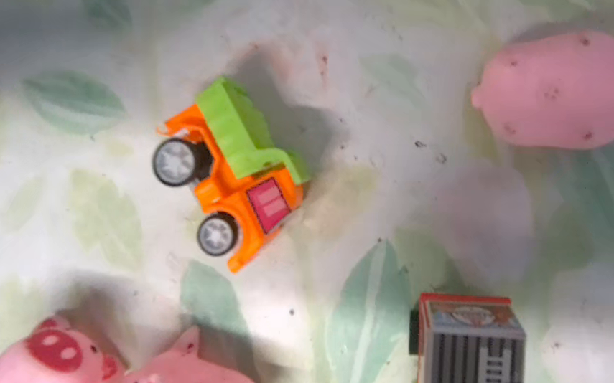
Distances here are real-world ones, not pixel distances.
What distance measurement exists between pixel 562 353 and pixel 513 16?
104mm

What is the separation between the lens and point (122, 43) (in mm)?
172

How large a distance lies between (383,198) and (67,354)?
0.106 m

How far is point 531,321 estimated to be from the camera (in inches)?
6.19

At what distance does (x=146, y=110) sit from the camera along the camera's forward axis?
17.3cm

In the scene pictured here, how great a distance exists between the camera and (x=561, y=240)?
0.152 metres

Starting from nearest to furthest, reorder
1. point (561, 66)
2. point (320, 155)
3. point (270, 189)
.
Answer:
1. point (561, 66)
2. point (270, 189)
3. point (320, 155)

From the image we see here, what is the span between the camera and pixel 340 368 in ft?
0.564

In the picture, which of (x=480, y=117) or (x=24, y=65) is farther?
(x=24, y=65)

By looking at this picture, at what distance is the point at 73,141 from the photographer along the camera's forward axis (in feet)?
0.591

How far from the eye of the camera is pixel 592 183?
0.484 feet

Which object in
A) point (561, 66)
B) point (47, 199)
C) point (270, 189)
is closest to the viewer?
point (561, 66)

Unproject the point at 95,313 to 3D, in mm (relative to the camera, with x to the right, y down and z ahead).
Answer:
(-72, 38, 187)

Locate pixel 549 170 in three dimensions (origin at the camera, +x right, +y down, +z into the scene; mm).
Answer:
(79, -6, 150)

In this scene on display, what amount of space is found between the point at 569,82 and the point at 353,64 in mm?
67

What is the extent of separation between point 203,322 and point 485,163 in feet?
0.357

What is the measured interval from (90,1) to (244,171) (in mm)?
85

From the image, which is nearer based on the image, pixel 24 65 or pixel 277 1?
pixel 277 1

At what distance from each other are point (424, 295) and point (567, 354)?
51 millimetres

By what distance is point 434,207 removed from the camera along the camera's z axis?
159 millimetres

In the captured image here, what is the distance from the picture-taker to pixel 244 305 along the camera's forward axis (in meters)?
0.176

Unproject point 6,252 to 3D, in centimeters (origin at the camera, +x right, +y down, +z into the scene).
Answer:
(-10.4, 1.9, 19.0)

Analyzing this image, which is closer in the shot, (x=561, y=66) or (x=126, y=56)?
(x=561, y=66)
